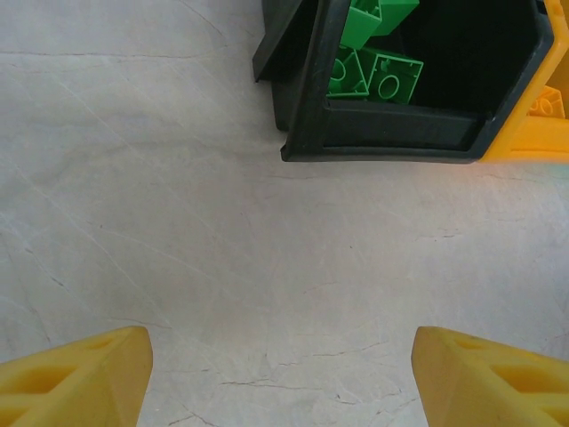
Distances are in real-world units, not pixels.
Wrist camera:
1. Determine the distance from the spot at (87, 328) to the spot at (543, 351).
11 inches
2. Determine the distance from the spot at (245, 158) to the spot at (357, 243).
3 inches
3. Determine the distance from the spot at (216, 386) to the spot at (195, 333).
1 inch
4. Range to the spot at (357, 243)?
7 inches
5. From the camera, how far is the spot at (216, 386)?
6 inches
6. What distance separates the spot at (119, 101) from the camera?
6 inches
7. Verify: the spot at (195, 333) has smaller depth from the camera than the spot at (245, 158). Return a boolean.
true
